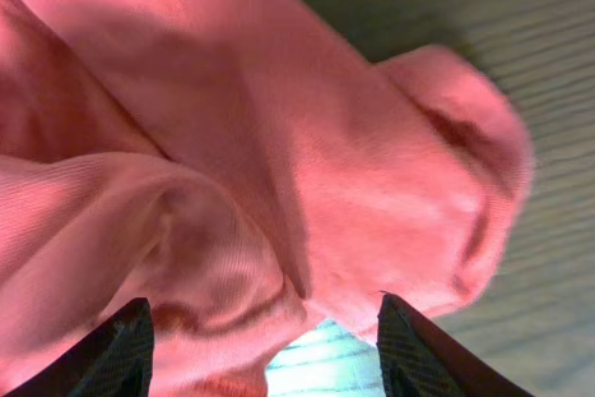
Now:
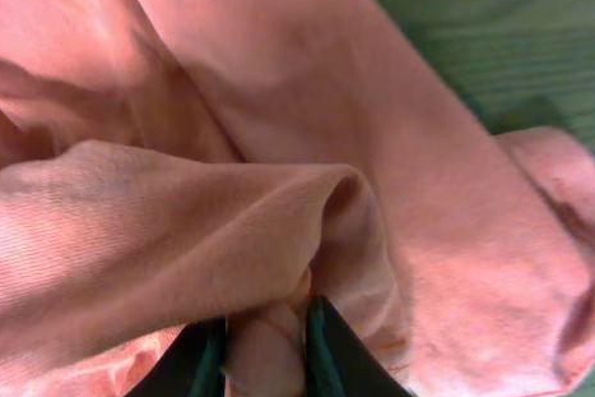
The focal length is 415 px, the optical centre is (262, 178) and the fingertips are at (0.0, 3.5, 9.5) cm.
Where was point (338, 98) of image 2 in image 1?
[217, 46]
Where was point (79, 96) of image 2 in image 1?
out of view
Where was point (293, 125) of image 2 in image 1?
[174, 80]
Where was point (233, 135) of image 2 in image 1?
[119, 98]
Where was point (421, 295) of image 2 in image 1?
[320, 229]
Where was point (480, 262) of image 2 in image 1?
[374, 190]
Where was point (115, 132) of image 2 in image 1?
[13, 110]
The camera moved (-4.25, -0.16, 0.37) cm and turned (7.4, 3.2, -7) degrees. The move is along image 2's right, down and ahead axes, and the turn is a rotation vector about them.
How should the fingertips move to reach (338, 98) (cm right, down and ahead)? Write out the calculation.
Match in image 1: (217, 46)
Lens distortion: small
Corrected for the turn = (217, 46) rotated by (-7.4, -3.2, 7) degrees = (208, 97)
Parallax in x = 208 - 338 = -130 px
Pixels from centre = 208 - 262 = -54 px
Depth = (focal length * move right - pixels from centre * move ahead) / parallax = (415 * (-4.25) - (-54) * 0.37) / (-130) = (-1763.75 - (-19.98)) / (-130) = -1743.77 / (-130) = 13.4 cm
Right of the camera = (x - centre x) * depth / focal length = (338 - 262) * 13.4 / 415 = 2.5 cm
Down from the camera = (y - centre y) * depth / focal length = (98 - 178) * 13.4 / 415 = -2.6 cm
From the fingertips = (right, down, depth) - fingertips = (2.5, -2.6, 13.4) - (0.0, 3.5, 9.5) = (2.5, -6.1, 3.9) cm
Is that point where the fingertips would close? no
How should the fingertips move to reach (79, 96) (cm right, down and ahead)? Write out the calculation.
Match in image 1: out of view, so can't triangulate
Estimated depth: about 13.7 cm
Right of the camera = (x - centre x) * depth / focal length = (79 - 262) * 13.7 / 415 = -6.0 cm
Down from the camera = (y - centre y) * depth / focal length = (96 - 178) * 13.7 / 415 = -2.7 cm
From the fingertips = (right, down, depth) - fingertips = (-6.0, -2.7, 13.7) - (0.0, 3.5, 9.5) = (-6.0, -6.2, 4.2) cm
Is that point where the fingertips would close? no
